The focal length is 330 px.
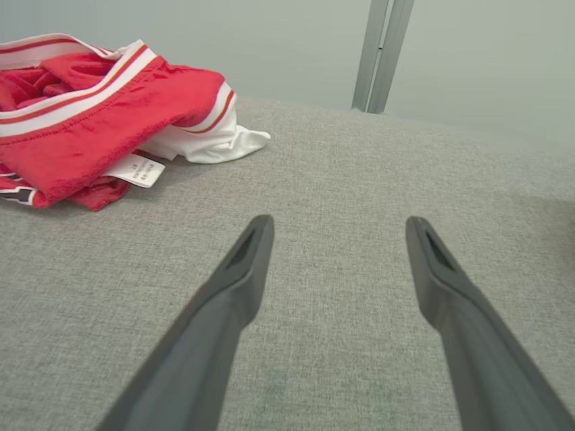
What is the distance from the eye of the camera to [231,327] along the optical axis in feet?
0.252

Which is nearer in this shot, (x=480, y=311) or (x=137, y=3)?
(x=480, y=311)

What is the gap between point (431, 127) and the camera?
15.07 inches

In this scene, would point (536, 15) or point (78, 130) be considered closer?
point (78, 130)

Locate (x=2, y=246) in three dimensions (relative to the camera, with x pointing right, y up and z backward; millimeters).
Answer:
(-163, -18, -205)

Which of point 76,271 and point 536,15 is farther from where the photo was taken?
point 536,15

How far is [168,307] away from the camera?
0.180 metres

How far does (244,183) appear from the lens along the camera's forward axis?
255 mm

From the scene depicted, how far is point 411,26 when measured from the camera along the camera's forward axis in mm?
604

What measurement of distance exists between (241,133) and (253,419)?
0.203 meters

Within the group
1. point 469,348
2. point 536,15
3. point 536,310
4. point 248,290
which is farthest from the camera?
point 536,15

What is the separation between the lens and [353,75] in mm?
680

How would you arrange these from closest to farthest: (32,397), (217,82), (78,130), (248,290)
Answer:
1. (248,290)
2. (32,397)
3. (78,130)
4. (217,82)

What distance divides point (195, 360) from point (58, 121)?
0.726 ft

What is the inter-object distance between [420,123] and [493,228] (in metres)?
0.206

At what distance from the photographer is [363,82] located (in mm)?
687

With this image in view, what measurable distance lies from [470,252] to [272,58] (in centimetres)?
60.1

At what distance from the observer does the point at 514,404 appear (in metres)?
0.050

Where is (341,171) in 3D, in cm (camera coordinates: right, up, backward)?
(4.6, 3.7, -27.4)

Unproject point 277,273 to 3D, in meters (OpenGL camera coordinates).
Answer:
(-0.005, -0.034, -0.196)

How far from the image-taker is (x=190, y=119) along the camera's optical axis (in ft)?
0.772

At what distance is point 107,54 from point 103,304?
20.1 cm

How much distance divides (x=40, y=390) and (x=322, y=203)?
0.594 feet
